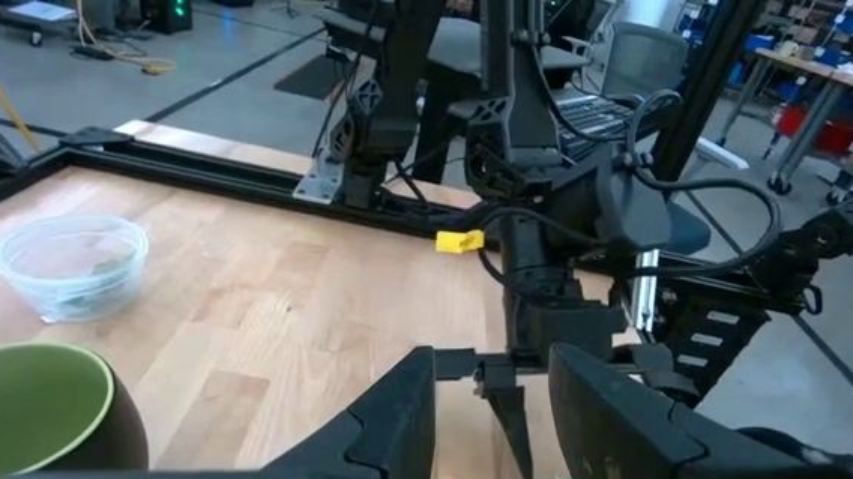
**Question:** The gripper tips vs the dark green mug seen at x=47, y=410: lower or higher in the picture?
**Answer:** higher

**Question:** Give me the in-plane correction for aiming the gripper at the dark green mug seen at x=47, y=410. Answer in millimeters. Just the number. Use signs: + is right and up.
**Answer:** [-227, -103]

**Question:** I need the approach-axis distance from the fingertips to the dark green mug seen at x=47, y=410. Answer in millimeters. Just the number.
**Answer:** 124

